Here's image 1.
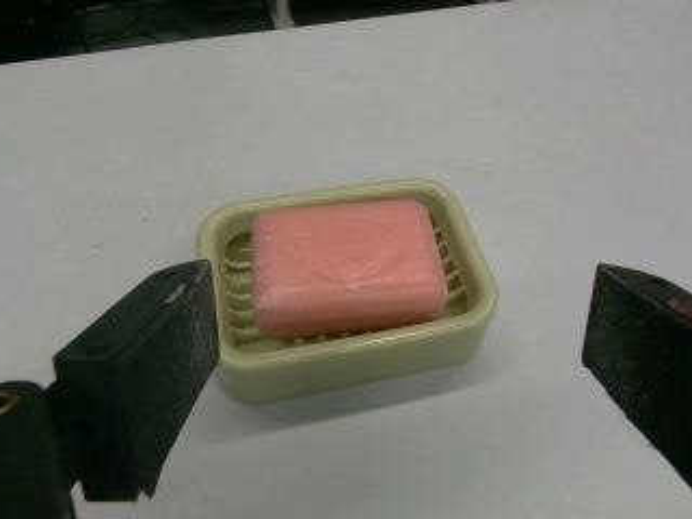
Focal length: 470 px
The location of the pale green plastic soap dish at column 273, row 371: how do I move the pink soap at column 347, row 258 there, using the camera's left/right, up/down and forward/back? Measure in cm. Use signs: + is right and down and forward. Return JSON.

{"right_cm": -2.8, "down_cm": 4.3, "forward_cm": -0.7}

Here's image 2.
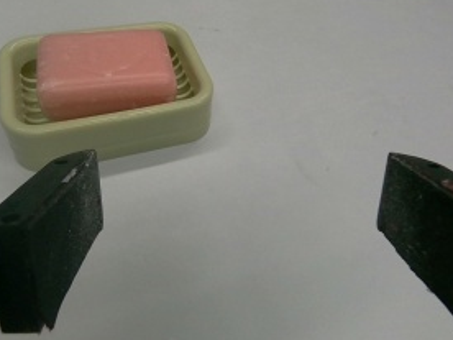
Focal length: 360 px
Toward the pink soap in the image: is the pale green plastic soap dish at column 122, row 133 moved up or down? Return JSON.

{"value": "up"}

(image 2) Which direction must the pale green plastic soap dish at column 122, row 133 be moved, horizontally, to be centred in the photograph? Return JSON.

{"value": "right"}

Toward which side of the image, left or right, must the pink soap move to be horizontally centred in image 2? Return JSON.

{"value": "right"}

